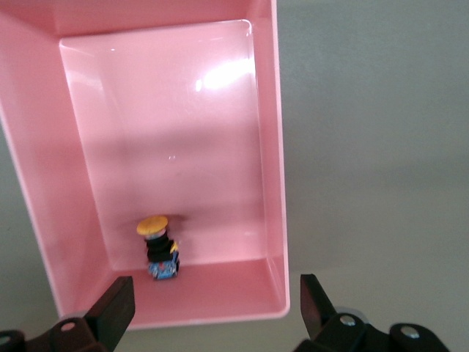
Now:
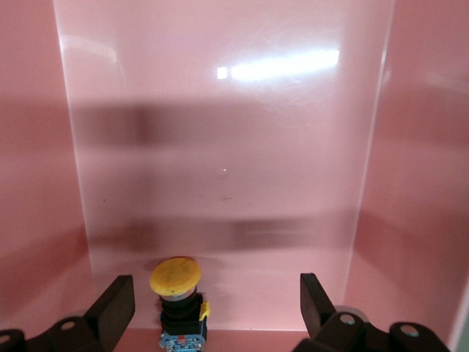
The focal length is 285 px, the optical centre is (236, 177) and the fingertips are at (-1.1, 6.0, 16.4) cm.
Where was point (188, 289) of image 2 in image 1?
[159, 229]
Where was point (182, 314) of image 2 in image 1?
[159, 248]
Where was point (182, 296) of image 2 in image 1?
[157, 235]
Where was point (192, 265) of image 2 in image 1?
[162, 218]
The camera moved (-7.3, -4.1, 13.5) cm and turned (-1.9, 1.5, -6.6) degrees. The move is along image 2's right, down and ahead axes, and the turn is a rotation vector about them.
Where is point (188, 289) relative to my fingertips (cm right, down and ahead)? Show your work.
Same point in image 1: (159, 229)
Lens distortion: small
Corrected for the turn = (159, 229) rotated by (1.9, -1.5, 6.6) degrees = (146, 210)
Disparity in y = 210 − 289 = -79 px
Pixels from centre = 210 − 177 = 33 px
Depth = (focal length × move down − pixels from centre × move ahead) ÷ disparity = (285 × (-4.1) − 33 × 13.5) ÷ (-79) = (-1168.5 − 445.5) ÷ (-79) = -1614 ÷ (-79) = 20.4 cm
Right of the camera = (x − centre x) × depth ÷ focal length = (188 − 236) × 20.4 ÷ 285 = -3.4 cm
Down from the camera = (y − centre y) × depth ÷ focal length = (289 − 177) × 20.4 ÷ 285 = 8.0 cm
From the fingertips = (right, down, depth) − fingertips = (-3.4, 8.0, 20.4) − (-1.1, 6.0, 16.4) = (-2.3, 2.0, 4.0) cm
Between the fingers? no
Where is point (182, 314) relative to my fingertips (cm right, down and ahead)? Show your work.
Same point in image 1: (159, 248)
Lens distortion: small
Corrected for the turn = (159, 248) rotated by (1.9, -1.5, 6.6) degrees = (144, 229)
Disparity in y = 229 − 314 = -85 px
Pixels from centre = 229 − 177 = 52 px
Depth = (focal length × move down − pixels from centre × move ahead) ÷ disparity = (285 × (-4.1) − 52 × 13.5) ÷ (-85) = (-1168.5 − 702) ÷ (-85) = -1870.5 ÷ (-85) = 22.0 cm
Right of the camera = (x − centre x) × depth ÷ focal length = (182 − 236) × 22.0 ÷ 285 = -4.2 cm
Down from the camera = (y − centre y) × depth ÷ focal length = (314 − 177) × 22.0 ÷ 285 = 10.6 cm
From the fingertips = (right, down, depth) − fingertips = (-4.2, 10.6, 22.0) − (-1.1, 6.0, 16.4) = (-3.1, 4.6, 5.6) cm
Between the fingers? no
